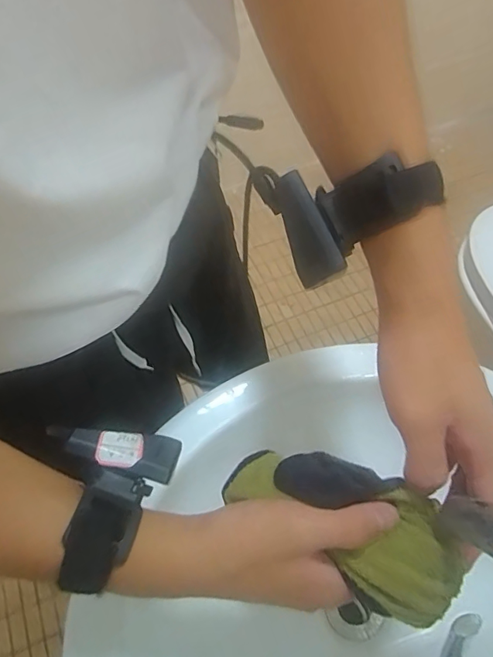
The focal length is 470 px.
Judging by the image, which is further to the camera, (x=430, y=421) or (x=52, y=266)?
(x=52, y=266)

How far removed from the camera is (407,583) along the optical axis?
251mm

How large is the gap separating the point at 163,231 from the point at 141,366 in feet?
0.671

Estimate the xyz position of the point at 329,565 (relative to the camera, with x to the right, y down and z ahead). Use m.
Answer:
(0.049, 0.139, 0.274)

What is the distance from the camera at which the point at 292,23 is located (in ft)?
0.802

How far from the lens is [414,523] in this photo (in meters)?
0.265

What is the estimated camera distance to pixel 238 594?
0.910 feet

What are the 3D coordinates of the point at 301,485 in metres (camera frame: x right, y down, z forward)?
(0.039, 0.111, 0.330)

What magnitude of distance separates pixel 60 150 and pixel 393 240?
182 mm

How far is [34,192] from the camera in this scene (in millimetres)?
236

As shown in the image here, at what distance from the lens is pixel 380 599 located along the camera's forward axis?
261mm

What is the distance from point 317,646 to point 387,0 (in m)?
0.513

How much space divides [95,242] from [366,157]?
166 millimetres

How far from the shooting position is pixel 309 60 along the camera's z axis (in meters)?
0.249

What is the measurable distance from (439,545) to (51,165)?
0.286 meters

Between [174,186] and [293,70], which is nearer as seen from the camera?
[293,70]

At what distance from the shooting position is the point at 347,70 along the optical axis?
9.54 inches

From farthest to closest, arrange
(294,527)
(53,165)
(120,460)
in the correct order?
(120,460)
(294,527)
(53,165)

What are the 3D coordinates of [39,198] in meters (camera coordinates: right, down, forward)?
(-0.106, -0.066, 0.240)

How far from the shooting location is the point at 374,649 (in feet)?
1.478

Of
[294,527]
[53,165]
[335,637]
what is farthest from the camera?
[335,637]

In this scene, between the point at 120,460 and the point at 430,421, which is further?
the point at 120,460

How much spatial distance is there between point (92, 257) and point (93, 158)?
0.064 m
